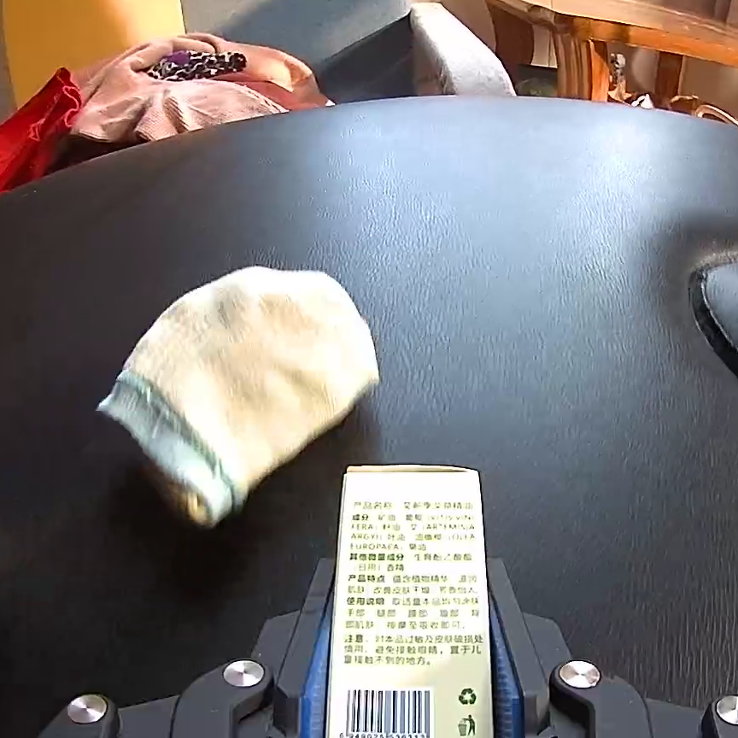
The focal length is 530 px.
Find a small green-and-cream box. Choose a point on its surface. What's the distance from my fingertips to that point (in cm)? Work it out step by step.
Where the fingertips would meet: pixel (412, 580), depth ≈ 12.9 cm
Small green-and-cream box: pixel (411, 729), depth ≈ 8.0 cm
Ahead = object depth − fingertip depth = 8.0 − 12.9 = -4.9 cm
Right of the fingertips ≈ -0.1 cm
Down from the fingertips ≈ 1.3 cm
Distance = √(ahead² + right² + down²) = √((-4.9)² + (-0.1)² + 1.3²) = 5.1 cm
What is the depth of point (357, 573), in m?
0.100
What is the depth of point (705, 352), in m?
0.183
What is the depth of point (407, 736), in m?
0.079
